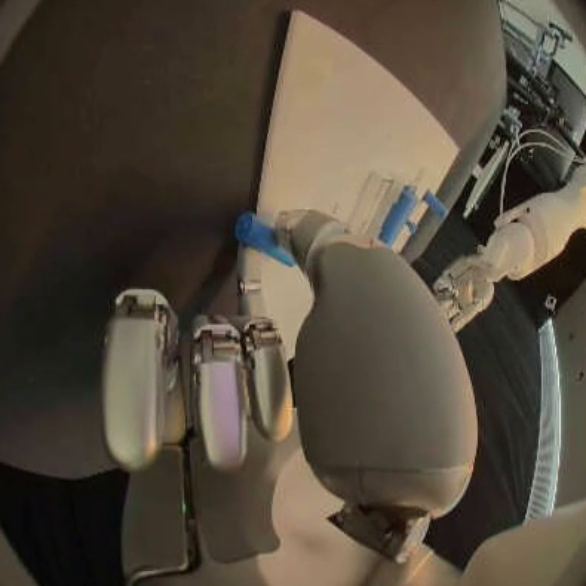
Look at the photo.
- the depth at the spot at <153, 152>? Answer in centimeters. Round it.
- The camera is 7 cm from the spot at <153, 152>.
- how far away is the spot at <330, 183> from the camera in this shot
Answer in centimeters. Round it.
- About 14 cm from the camera.
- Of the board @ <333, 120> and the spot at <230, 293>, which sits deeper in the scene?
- My answer is the spot at <230, 293>.
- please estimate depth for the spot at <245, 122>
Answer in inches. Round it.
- 3 in from the camera.
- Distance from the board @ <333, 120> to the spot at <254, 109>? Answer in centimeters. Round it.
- I get 5 cm.
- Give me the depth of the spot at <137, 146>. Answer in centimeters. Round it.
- 6 cm or so.
